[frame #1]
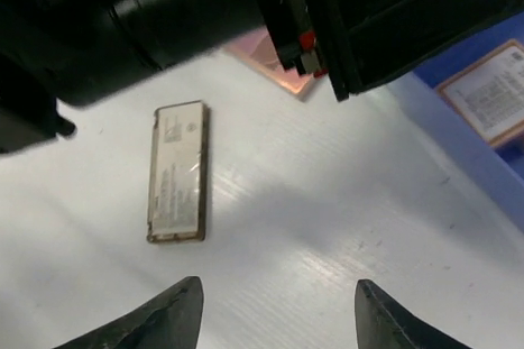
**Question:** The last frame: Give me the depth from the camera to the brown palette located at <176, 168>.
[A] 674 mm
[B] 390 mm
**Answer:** [B]

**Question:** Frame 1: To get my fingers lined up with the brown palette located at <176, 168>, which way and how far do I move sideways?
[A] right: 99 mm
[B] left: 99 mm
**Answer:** [B]

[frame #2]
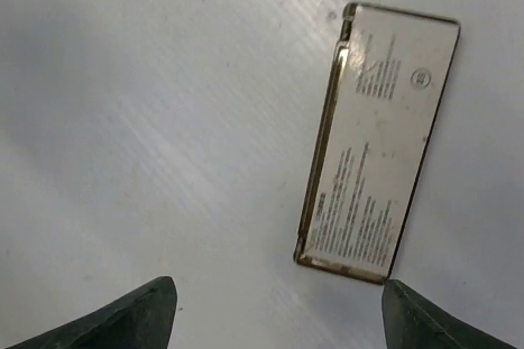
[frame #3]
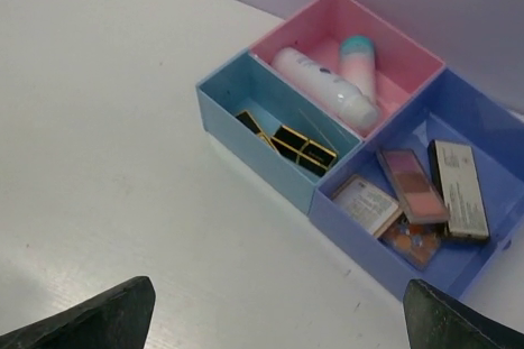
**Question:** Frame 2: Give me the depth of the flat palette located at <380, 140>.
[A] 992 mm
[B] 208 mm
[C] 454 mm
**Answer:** [B]

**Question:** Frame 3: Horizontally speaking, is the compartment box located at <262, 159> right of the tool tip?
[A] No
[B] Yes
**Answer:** [A]

